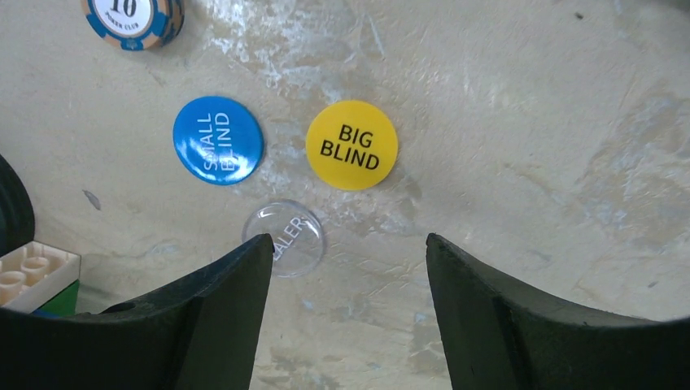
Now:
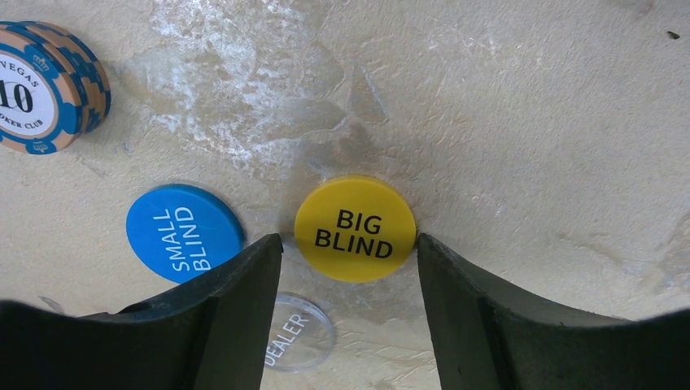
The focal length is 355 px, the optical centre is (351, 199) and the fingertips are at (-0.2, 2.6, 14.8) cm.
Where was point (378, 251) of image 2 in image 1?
[368, 163]
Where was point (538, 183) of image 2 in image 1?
[489, 119]
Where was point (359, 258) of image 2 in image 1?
[352, 168]
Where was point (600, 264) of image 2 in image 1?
[534, 193]
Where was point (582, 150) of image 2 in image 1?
[520, 95]
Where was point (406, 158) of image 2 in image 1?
[395, 90]
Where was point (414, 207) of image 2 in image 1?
[398, 131]
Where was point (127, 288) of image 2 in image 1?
[159, 188]
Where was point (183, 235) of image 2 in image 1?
[218, 137]
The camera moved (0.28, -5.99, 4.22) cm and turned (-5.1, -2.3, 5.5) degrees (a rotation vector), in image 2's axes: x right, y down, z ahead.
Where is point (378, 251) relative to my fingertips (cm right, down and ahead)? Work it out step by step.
Match in image 1: (368, 163)
Lens distortion: small
Without the rotation = (368, 163) rotated by (5.1, 2.3, -5.5) degrees = (378, 128)
Shift in y = 128 - 251 = -123 px
Pixels from centre = 128 - 199 = -71 px
Depth = (focal length * move down - pixels from centre * move ahead) / shift = (355 * (-5.99) - (-71) * 4.22) / (-123) = (-2126.45 - (-299.62)) / (-123) = -1826.83 / (-123) = 14.9 cm
Right of the camera = (x - centre x) * depth / focal length = (378 - 351) * 14.9 / 355 = 1.1 cm
Down from the camera = (y - centre y) * depth / focal length = (251 - 199) * 14.9 / 355 = 2.2 cm
Offset = (right, down, depth) - fingertips = (1.1, 2.2, 14.9) - (-0.2, 2.6, 14.8) = (1.3, -0.4, 0.1) cm
If I closed now, would that point be between the fingertips? yes
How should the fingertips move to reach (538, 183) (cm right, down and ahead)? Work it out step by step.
Match in image 1: (489, 119)
Lens distortion: small
Without the rotation = (489, 119) rotated by (5.1, 2.3, -5.5) degrees = (499, 69)
Shift in y = 69 - 183 = -114 px
Pixels from centre = 69 - 199 = -130 px
Depth = (focal length * move down - pixels from centre * move ahead) / shift = (355 * (-5.99) - (-130) * 4.22) / (-114) = (-2126.45 - (-548.6)) / (-114) = -1577.85 / (-114) = 13.8 cm
Right of the camera = (x - centre x) * depth / focal length = (538 - 351) * 13.8 / 355 = 7.3 cm
Down from the camera = (y - centre y) * depth / focal length = (183 - 199) * 13.8 / 355 = -0.6 cm
Offset = (right, down, depth) - fingertips = (7.3, -0.6, 13.8) - (-0.2, 2.6, 14.8) = (7.5, -3.2, -1.0) cm
If I closed now, would that point be between the fingertips? no
